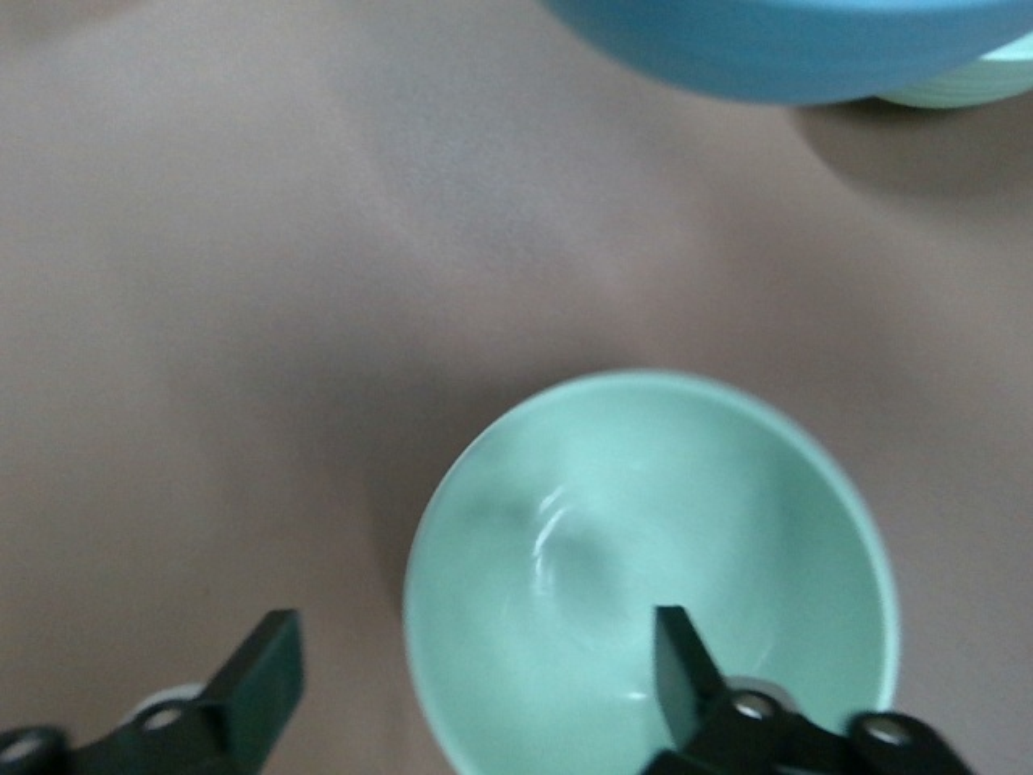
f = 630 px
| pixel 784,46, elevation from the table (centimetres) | 12.0 |
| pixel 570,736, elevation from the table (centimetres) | 2.4 |
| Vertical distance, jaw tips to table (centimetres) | 7.7 |
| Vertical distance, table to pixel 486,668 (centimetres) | 2.8 |
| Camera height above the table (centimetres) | 24.8 |
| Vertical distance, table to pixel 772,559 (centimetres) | 2.6 |
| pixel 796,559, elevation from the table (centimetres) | 3.3 |
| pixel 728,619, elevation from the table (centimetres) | 1.5 |
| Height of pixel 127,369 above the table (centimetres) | 0.0 |
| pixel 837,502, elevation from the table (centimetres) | 5.2 |
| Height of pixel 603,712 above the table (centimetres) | 1.7 |
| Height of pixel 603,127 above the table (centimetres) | 0.0 |
